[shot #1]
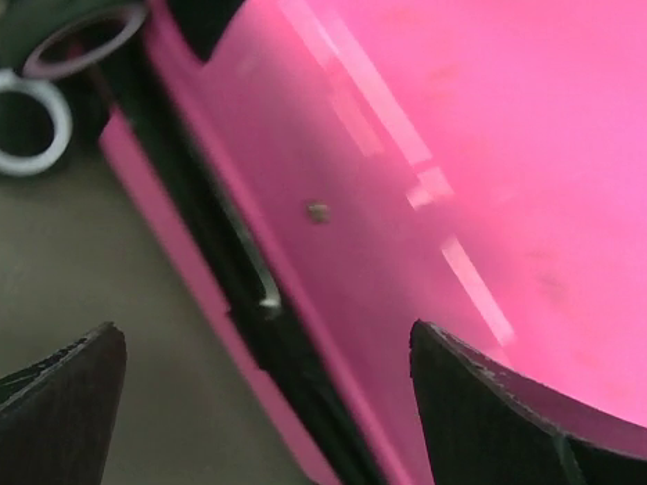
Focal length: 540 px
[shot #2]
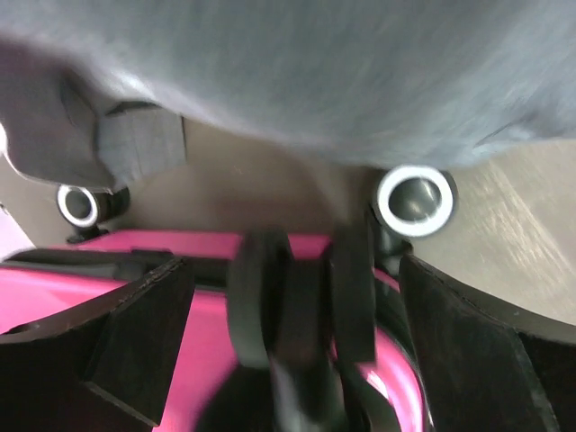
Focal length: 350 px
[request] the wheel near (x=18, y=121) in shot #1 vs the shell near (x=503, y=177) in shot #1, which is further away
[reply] the wheel
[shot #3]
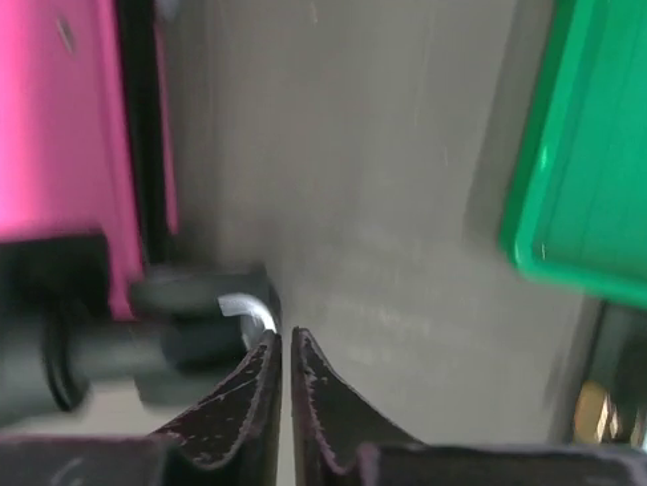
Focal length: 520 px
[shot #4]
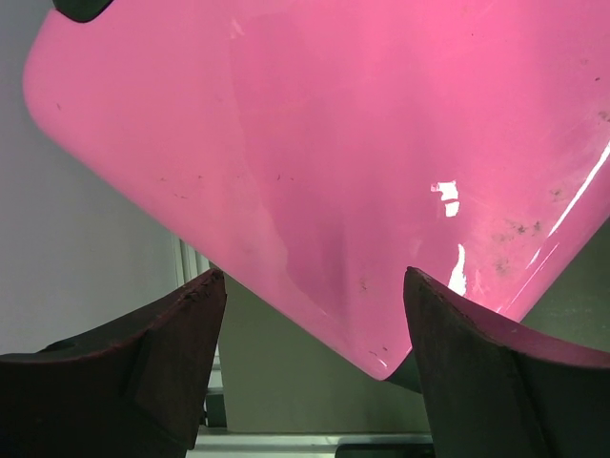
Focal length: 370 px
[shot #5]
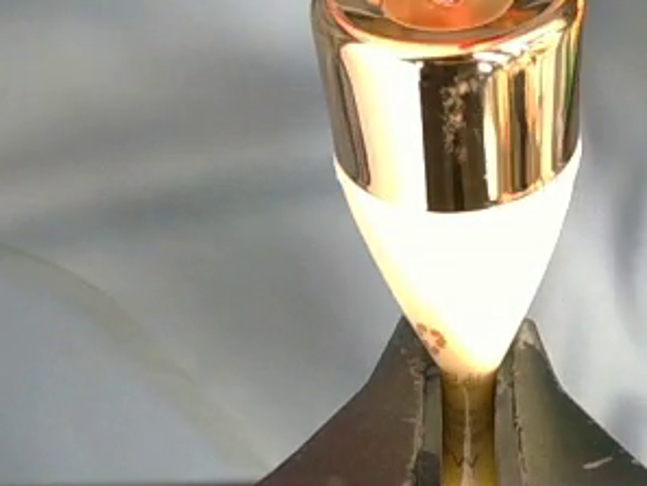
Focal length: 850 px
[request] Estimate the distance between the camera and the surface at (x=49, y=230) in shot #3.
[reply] 0.170m
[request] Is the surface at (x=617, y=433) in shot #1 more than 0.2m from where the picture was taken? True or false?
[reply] false
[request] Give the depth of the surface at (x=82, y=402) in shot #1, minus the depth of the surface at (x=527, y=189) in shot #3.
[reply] -0.217m
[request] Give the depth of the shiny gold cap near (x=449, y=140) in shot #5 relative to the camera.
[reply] 0.091m
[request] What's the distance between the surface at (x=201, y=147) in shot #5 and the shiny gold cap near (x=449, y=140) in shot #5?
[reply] 0.220m
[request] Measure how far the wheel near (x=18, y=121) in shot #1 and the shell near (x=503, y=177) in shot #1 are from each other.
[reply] 0.238m
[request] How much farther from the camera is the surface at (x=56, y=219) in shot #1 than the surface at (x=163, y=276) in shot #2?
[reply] 0.186m
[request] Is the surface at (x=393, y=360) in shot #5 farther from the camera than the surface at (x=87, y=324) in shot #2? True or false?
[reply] true
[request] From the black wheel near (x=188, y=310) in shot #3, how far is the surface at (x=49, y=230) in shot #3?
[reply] 0.054m
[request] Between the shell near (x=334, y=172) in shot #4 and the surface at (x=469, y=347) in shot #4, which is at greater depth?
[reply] the shell near (x=334, y=172) in shot #4
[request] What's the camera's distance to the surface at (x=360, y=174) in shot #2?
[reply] 0.282m
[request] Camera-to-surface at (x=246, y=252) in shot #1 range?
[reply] 0.239m
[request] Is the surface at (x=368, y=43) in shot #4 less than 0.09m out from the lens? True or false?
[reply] false
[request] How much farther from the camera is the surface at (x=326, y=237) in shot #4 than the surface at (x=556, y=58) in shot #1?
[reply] 0.034m
